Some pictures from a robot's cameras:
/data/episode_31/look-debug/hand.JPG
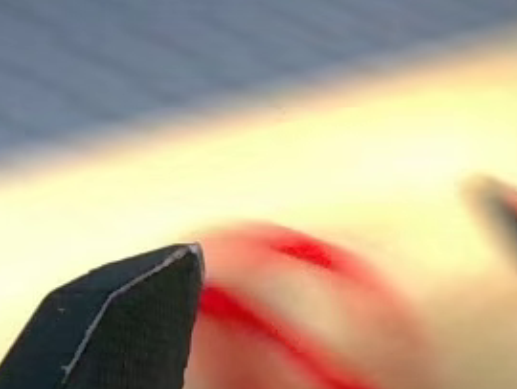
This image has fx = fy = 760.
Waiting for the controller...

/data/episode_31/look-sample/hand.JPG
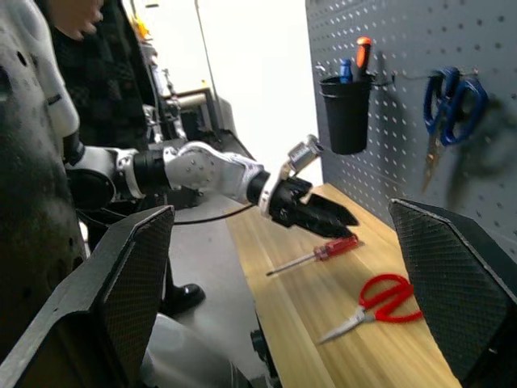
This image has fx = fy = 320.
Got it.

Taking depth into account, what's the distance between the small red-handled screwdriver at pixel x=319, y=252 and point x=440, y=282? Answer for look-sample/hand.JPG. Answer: They're about 497 mm apart.
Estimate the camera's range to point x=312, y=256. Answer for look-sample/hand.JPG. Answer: Maybe 564 mm.
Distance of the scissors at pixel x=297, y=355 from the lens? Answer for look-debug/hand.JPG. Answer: Roughly 224 mm.
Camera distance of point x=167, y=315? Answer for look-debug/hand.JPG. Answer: Close to 95 mm.
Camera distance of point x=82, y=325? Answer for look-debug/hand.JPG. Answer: I'd say 77 mm.
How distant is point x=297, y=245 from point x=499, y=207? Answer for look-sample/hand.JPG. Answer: Best guess: 335 mm.
